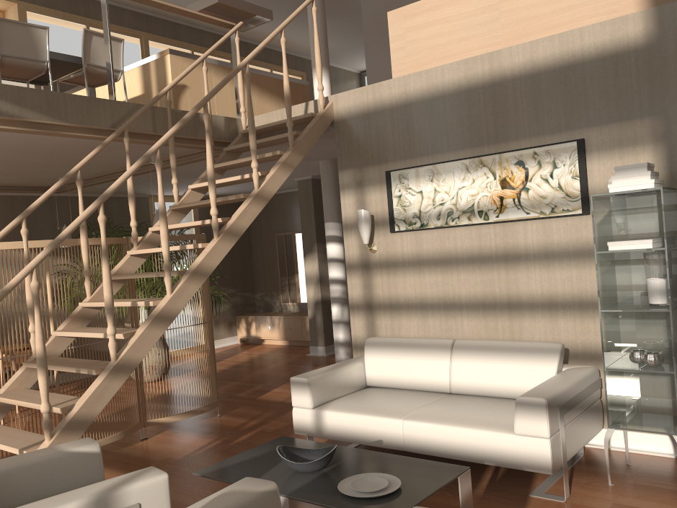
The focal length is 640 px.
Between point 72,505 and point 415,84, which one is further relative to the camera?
point 415,84

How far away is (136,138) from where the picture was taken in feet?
16.8

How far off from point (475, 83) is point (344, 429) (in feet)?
8.40

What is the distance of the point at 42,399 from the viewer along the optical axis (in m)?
3.31

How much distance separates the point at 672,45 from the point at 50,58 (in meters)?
5.10

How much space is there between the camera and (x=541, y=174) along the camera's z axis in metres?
4.30

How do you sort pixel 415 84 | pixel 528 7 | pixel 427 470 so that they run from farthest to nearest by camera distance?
pixel 415 84 → pixel 528 7 → pixel 427 470

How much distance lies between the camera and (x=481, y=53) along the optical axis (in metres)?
4.73

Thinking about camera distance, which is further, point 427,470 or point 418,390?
point 418,390

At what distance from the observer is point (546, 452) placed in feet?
10.7

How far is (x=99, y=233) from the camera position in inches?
293

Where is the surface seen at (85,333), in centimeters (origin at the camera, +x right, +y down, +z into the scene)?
(-160, 50, 404)

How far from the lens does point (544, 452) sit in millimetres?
3257

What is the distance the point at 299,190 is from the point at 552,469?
596cm

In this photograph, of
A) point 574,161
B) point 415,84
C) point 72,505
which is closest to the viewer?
point 72,505

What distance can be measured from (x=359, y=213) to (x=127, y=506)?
10.2ft

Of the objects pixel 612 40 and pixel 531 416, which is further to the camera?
pixel 612 40

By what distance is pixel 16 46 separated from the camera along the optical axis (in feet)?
17.3

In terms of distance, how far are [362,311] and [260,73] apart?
3.75m

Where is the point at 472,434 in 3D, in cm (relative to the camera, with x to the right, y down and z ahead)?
(73, 99, 350)

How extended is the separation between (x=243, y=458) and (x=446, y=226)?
225cm

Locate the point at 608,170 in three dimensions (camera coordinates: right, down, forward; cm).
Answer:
(170, -52, 405)

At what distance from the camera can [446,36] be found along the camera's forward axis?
4899 mm
